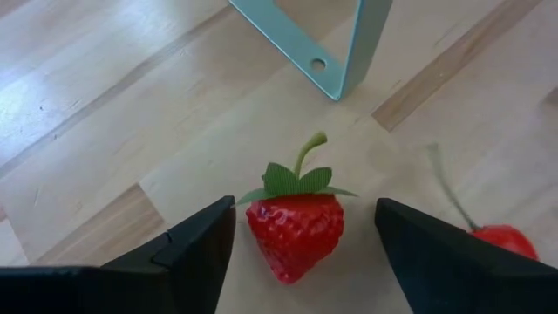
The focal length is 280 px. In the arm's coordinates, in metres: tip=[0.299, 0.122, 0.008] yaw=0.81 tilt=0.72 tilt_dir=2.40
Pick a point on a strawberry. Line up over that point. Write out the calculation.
Strawberry: at (296, 228)
Spot straight below the gripper: (307, 208)
Gap right in the picture ≈ -0.005 m
Gap up in the picture ≈ -0.010 m
Picture right, in the arm's axes = (cos(yaw), sin(yaw)) = (cos(0.81), sin(0.81)) = (0.689, 0.724)
Picture up, in the arm's axes = (-sin(yaw), cos(yaw)) = (-0.724, 0.689)
Move = gap right × picture right + gap up × picture up = -0.005 × (0.689, 0.724) + (-0.010) × (-0.724, 0.689) = (0.004, -0.011) m
New position = tip + move = (0.299, 0.122) + (0.004, -0.011) = (0.303, 0.111) m
Distance to move = √(0.004² + (-0.011)²) = 0.012 m
Already lined up (within 0.02 m)? 0.012 < 0.02, so yes
